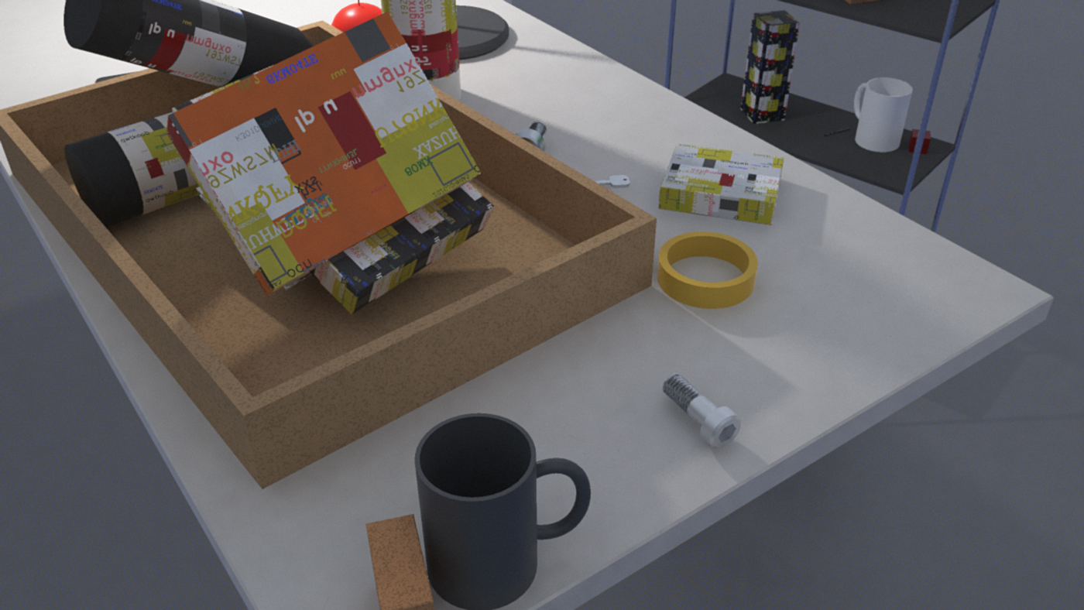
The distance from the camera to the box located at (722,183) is 1042 mm.
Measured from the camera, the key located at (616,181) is 1092 mm away.
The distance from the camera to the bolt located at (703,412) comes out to 778 mm.
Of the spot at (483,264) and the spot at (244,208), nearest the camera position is the spot at (244,208).
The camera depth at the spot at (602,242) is 871 mm.
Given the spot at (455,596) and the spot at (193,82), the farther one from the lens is the spot at (193,82).
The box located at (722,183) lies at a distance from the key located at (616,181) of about 117 mm.
